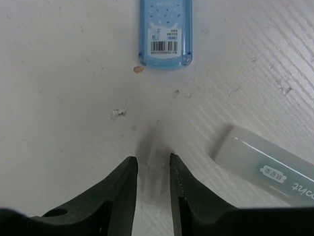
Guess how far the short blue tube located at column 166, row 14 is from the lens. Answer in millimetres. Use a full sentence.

Relative to the camera, the short blue tube located at column 166, row 14 sits at a depth of 127 mm.

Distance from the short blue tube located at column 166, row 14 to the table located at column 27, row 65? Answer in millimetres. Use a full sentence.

The distance separating the table located at column 27, row 65 and the short blue tube located at column 166, row 14 is roughly 90 mm.

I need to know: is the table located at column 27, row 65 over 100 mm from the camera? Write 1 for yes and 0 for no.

1

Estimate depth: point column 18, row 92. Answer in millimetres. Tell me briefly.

Point column 18, row 92 is at a depth of 163 mm.

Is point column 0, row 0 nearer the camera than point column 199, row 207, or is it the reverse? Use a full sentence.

Of the two, point column 0, row 0 and point column 199, row 207, the one nearest the camera is point column 199, row 207.

